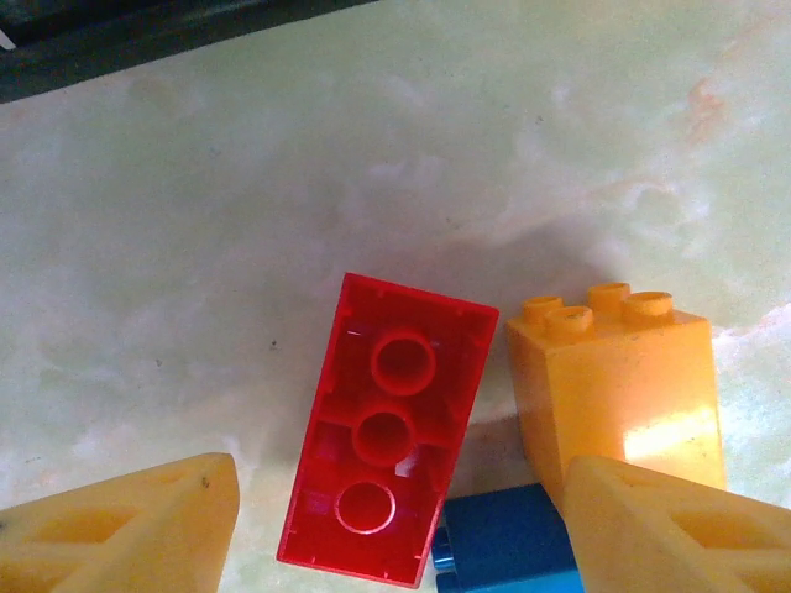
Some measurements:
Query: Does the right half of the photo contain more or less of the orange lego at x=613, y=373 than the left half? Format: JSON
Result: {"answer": "more"}
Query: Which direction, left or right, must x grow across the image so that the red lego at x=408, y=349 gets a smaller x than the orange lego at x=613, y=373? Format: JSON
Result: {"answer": "right"}
